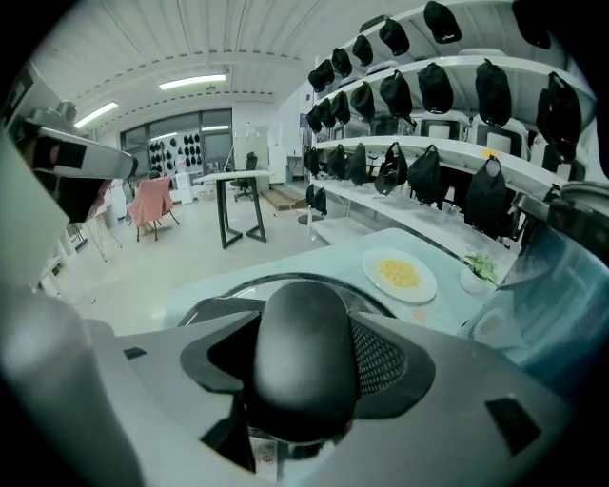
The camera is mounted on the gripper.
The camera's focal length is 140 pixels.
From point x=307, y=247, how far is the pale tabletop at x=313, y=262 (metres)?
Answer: 1.27 m.
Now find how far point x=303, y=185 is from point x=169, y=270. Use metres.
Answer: 3.53 m.
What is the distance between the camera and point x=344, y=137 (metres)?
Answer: 1.03 m.
